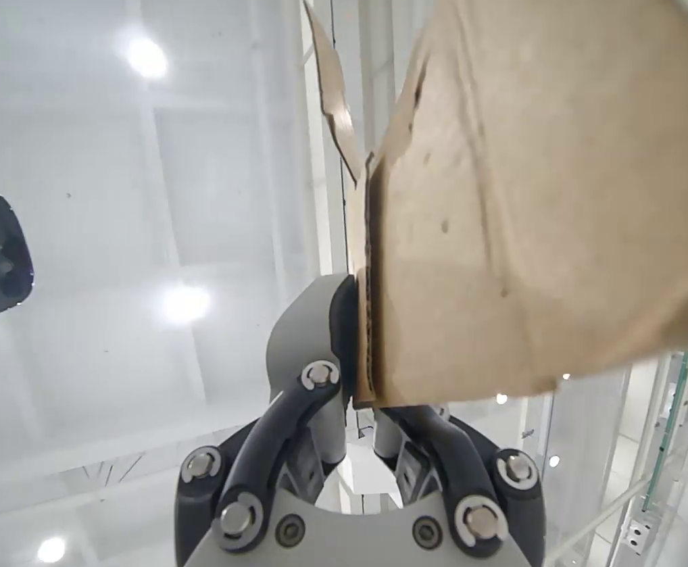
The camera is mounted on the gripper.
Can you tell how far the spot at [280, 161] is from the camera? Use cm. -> Close to 494.7 centimeters.
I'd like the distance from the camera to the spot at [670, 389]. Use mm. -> Estimated at 3534 millimeters.
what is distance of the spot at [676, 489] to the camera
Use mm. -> It's roughly 3330 millimeters from the lens.
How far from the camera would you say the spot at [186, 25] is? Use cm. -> It's about 408.1 centimeters away.
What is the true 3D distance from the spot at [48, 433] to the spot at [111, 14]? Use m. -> 5.317 meters or so.
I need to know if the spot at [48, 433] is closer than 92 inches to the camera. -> No
